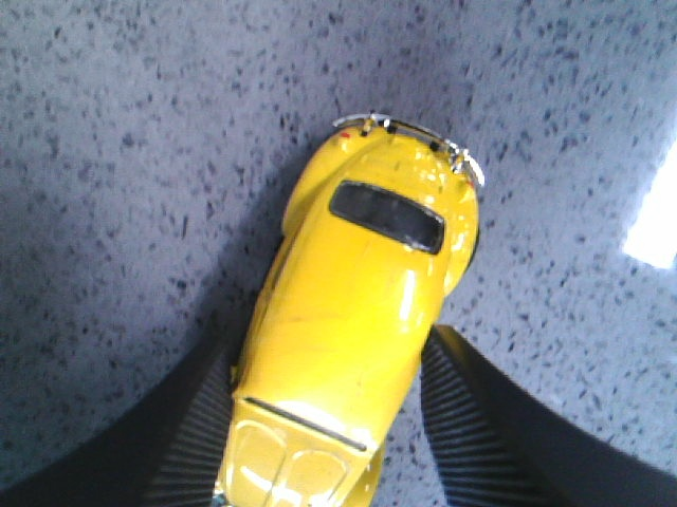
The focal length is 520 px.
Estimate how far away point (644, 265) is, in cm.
14.7
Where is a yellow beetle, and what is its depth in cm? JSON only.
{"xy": [379, 224], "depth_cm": 11.4}
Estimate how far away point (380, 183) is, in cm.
11.6
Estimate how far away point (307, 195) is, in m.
0.115
